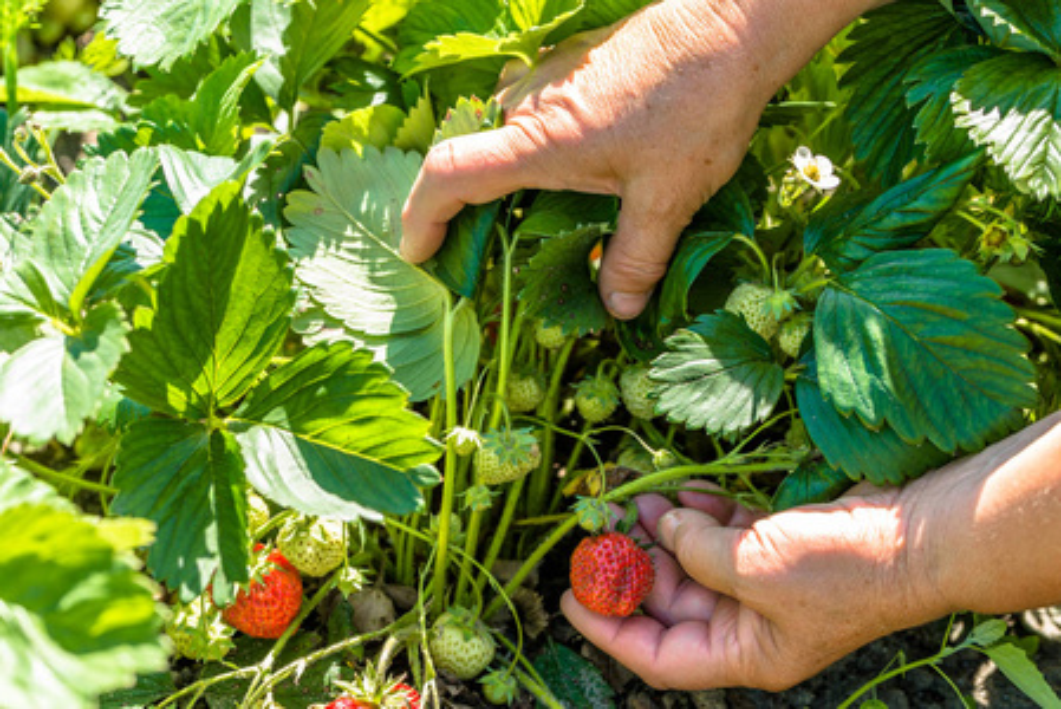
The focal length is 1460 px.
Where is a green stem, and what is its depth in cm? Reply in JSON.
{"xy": [450, 464], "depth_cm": 56.5}
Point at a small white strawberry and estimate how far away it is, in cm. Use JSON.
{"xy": [461, 644], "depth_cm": 59.0}
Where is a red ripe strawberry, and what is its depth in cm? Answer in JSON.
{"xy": [268, 601], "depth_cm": 57.1}
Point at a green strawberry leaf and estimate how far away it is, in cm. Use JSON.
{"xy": [374, 270], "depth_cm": 61.8}
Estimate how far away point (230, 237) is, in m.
0.517
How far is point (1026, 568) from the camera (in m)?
0.533
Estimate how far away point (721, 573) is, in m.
0.579
